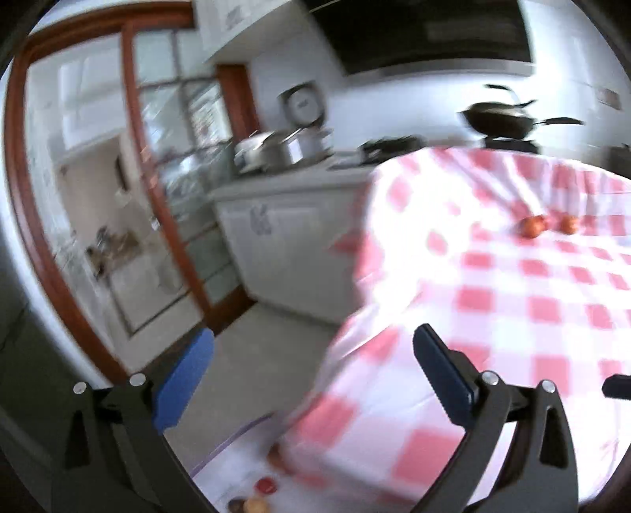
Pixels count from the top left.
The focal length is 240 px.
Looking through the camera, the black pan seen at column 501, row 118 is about 19.1 in away.
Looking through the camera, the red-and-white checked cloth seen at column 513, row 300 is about 9.8 in away.
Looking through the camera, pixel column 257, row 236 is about 44.3 in away.
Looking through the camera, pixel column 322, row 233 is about 34.4 in away.
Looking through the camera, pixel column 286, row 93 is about 42.4 in away.
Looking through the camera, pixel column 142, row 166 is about 39.0 in away.
